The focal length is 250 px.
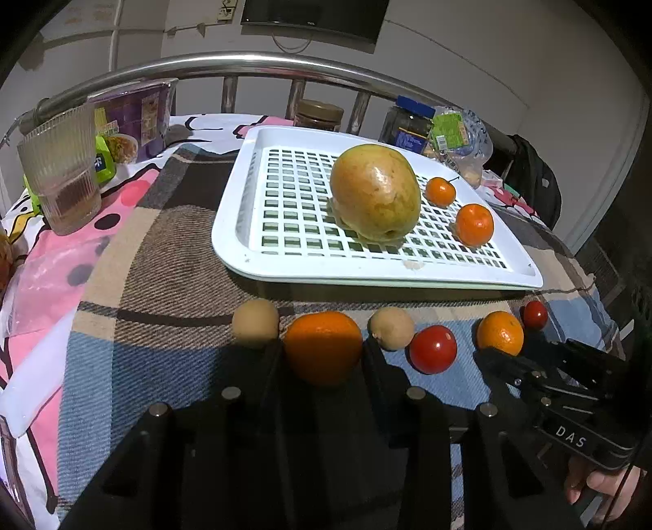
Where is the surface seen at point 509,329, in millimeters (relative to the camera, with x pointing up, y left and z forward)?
(-35, -134, 140)

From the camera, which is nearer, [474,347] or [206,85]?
[474,347]

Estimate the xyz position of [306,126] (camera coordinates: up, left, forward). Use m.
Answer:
(0.224, 0.023, 0.314)

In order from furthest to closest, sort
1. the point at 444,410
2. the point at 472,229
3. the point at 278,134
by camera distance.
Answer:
the point at 278,134 → the point at 472,229 → the point at 444,410

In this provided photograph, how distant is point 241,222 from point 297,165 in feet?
0.47

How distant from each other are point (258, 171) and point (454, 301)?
0.714 ft

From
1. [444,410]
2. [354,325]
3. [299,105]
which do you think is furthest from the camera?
[299,105]

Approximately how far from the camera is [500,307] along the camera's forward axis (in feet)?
0.65

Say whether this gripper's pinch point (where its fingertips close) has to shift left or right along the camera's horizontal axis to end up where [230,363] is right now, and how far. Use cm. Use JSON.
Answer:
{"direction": "left", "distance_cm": 4.7}

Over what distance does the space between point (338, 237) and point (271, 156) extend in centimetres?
15.1

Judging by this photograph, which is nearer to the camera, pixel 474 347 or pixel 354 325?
pixel 354 325

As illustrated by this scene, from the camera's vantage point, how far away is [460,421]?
0.202 ft

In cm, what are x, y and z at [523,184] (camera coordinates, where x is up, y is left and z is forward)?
(30.6, -64.3, 56.3)

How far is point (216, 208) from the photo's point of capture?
7.49 inches

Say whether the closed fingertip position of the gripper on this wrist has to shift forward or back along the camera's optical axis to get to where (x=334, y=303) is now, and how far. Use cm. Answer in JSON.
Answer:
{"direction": "forward", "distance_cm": 3.0}

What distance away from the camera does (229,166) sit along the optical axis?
244mm

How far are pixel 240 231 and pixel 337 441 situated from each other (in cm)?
13.0

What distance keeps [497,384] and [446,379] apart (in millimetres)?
52

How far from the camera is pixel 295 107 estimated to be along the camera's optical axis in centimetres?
43.9

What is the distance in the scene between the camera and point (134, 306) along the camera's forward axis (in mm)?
116

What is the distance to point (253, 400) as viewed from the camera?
0.234 feet

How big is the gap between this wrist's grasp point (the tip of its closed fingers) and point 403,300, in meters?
0.08

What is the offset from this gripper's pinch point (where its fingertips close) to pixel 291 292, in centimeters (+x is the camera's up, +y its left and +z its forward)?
(2.8, 1.9, 2.8)

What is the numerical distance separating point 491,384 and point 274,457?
154 mm

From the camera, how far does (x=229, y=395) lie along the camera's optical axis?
0.07 metres

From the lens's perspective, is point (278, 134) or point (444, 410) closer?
point (444, 410)

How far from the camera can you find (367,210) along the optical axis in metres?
0.15
